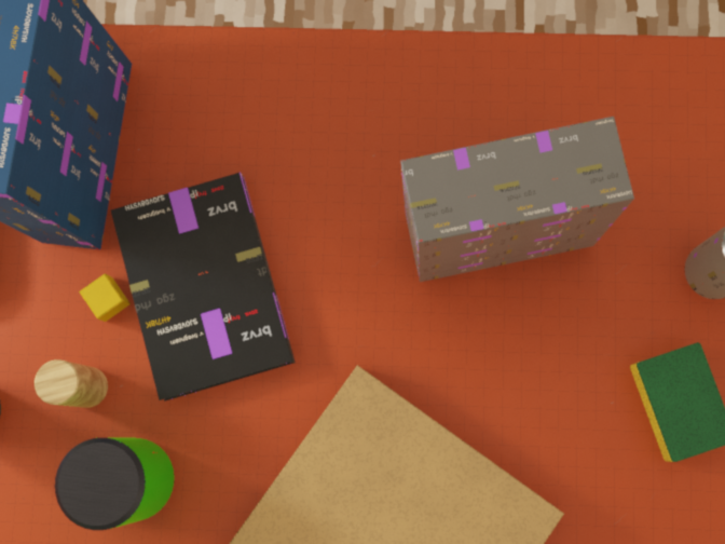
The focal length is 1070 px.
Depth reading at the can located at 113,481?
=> 86.7 cm
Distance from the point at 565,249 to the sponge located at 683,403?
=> 17.1 cm
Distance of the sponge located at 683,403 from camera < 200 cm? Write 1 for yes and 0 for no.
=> 1
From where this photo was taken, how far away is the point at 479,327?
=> 97.9 cm
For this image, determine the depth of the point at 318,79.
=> 102.5 cm
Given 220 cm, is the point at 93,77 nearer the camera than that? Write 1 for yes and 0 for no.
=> 1
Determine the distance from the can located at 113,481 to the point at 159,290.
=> 19.0 cm
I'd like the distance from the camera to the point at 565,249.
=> 97.3 cm
